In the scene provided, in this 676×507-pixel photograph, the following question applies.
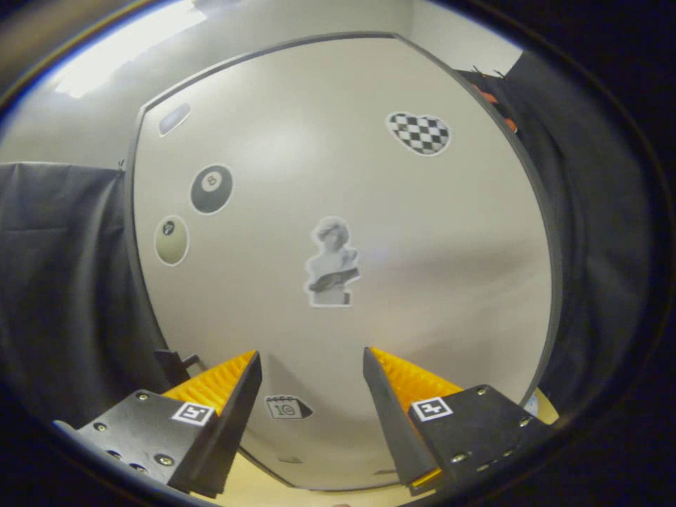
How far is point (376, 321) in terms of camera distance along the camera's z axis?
152mm

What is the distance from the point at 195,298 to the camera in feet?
0.56

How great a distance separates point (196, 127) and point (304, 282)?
22.1 centimetres

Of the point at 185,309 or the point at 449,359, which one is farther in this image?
the point at 185,309

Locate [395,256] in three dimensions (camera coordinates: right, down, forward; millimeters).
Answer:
(39, 2, 152)

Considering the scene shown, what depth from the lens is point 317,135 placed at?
16.5 centimetres

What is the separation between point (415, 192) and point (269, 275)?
4.98 inches

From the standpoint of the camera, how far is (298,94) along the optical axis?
0.17m

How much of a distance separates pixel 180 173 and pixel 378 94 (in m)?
0.21

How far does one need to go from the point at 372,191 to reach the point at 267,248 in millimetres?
89

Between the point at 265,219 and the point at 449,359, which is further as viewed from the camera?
the point at 265,219

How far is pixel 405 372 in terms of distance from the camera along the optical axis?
0.10m

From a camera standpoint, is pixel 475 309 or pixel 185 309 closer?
pixel 475 309

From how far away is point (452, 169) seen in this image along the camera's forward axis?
0.498 ft

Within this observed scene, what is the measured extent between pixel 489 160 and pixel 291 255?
0.18 meters

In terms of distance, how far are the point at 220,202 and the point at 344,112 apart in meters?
0.14

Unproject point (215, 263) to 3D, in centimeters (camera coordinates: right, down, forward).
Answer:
(-9.9, 0.9, 16.8)

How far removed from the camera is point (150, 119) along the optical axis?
198 millimetres

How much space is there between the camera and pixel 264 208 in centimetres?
16.5

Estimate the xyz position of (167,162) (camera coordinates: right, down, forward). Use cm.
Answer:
(-18.2, -11.9, 18.2)

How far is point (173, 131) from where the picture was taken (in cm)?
18.4
